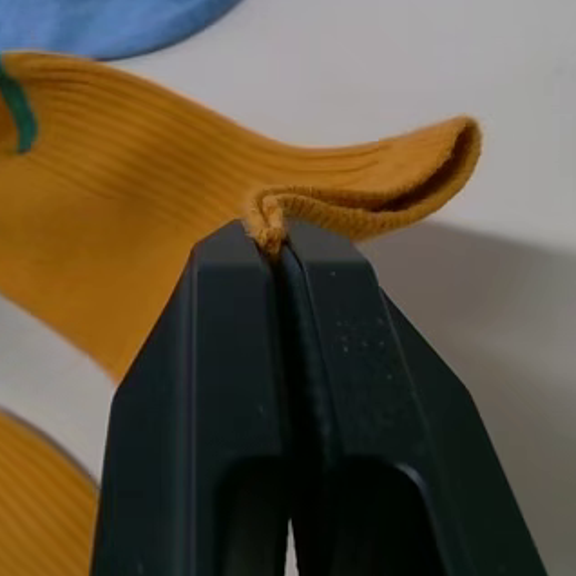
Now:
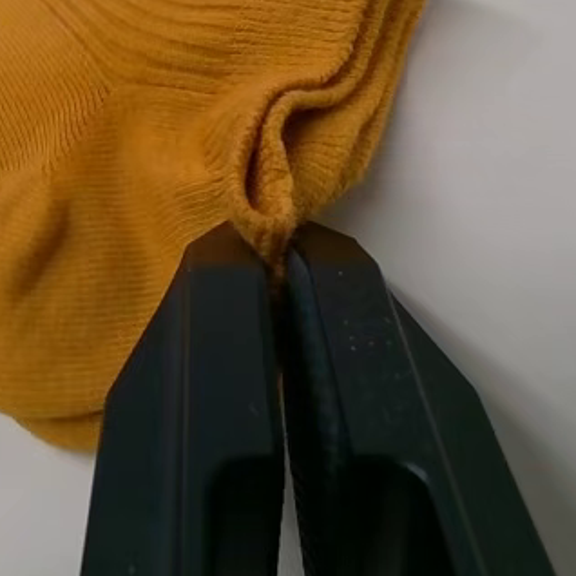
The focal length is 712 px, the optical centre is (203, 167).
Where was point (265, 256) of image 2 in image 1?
on the gripper
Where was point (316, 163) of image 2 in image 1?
moved
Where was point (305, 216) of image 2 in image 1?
moved
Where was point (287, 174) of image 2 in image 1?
moved
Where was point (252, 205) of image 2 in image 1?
moved
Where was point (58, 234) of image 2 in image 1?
out of view
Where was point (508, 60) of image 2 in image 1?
out of view
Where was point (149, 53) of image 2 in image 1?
out of view
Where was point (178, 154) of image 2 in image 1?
out of view
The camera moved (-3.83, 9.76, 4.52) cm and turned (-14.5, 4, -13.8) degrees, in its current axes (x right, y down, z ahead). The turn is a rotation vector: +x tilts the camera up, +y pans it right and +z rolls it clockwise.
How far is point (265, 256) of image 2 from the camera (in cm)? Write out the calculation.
In image 1: it moves with the camera, so can't triangulate
Depth: about 8.6 cm
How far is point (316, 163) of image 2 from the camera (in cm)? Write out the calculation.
In image 1: it moved, so can't triangulate
Depth: about 9.7 cm
